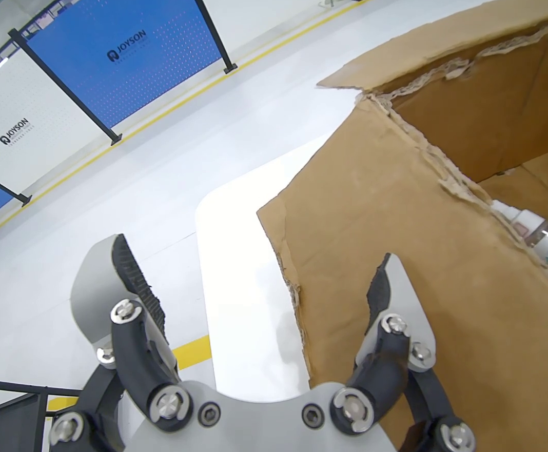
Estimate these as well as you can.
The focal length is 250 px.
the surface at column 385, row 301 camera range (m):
0.1
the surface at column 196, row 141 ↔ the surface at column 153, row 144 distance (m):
0.5
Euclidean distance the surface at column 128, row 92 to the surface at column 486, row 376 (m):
3.1
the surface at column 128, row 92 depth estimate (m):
2.4
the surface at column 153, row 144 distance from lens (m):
2.2
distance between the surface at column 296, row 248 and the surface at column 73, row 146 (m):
3.3
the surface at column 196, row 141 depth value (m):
1.9
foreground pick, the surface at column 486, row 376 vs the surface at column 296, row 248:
surface at column 486, row 376
